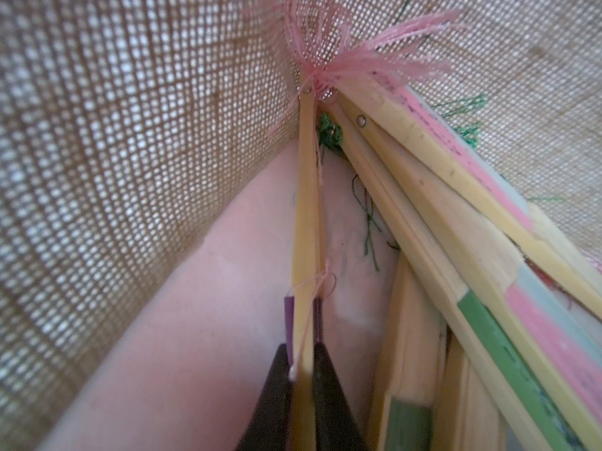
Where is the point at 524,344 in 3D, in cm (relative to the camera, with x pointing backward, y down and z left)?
(-9.4, 4.1, -8.2)

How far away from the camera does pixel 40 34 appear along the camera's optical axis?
40 millimetres

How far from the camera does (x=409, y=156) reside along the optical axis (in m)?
0.114

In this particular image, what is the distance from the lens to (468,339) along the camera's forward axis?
0.333ft

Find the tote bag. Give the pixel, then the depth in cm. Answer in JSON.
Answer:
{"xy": [104, 156], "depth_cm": 5.6}

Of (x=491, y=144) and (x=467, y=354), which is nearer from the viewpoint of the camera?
(x=467, y=354)

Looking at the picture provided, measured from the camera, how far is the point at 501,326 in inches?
3.87

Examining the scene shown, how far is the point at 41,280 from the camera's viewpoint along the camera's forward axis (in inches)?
2.23

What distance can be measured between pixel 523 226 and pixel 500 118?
0.203 feet

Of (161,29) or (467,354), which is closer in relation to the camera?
(161,29)

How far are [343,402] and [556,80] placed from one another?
6.30 inches

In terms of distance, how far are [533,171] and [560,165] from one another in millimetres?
12

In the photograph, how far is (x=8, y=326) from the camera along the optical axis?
0.054 m

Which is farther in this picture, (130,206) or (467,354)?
(467,354)

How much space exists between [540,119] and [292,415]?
0.565ft

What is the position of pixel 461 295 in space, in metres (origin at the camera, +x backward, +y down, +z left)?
(-0.104, 0.026, -0.065)

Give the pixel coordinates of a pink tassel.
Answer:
[357,66]

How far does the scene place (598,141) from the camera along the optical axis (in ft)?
0.418

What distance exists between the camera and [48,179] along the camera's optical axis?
0.163ft
